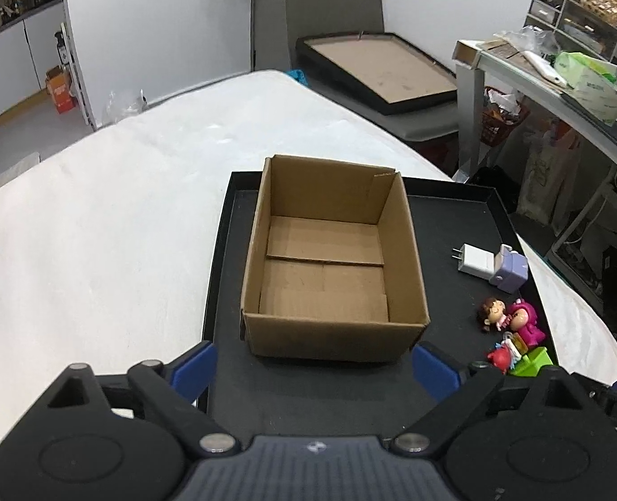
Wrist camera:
Q: Which of the grey chair at (363, 21) and the cluttered desk at (556, 92) is at the front, depth-wise?
A: the cluttered desk
Q: Looking from the camera, how much further away is the point at (375, 34) than the point at (398, 194)? In cm, please. Roughly is fine. Spell it out.
A: fifty-five centimetres
Q: What's the distance from my viewpoint to the framed board at (381, 72)? In cm, please. Roughly is fine. Spell it out.
A: eighty-one centimetres
Q: How far is the point at (234, 256) from where the picture was taken? In cm, please. Roughly is fine. Spell it out.
A: forty-one centimetres
Q: whether the point at (356, 267) is farther from the viewer than the point at (574, 137)
A: no
Q: Is the point at (413, 27) at less than 200 centimetres from the camera?
A: yes
Q: How far away does the point at (308, 229) sit from the point where this was shot? In cm, please. Roughly is fine. Spell it out.
A: forty-three centimetres
Q: Length of the straight line joining the grey chair at (363, 21) and the framed board at (381, 72)? In cm, please. Roughly is fine. Spell it out.
A: twenty-nine centimetres
